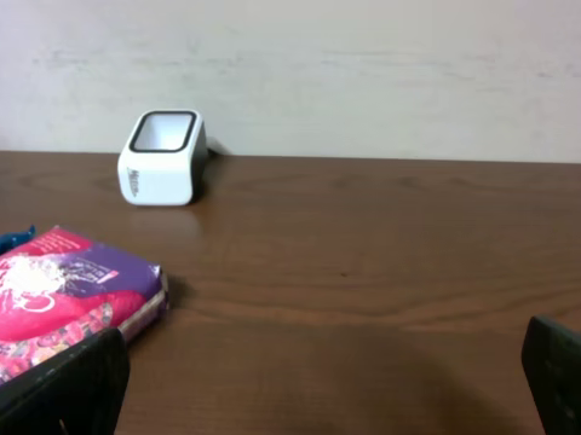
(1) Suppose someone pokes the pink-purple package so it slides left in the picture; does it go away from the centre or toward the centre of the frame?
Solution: away from the centre
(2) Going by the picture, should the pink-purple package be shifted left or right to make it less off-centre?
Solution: right
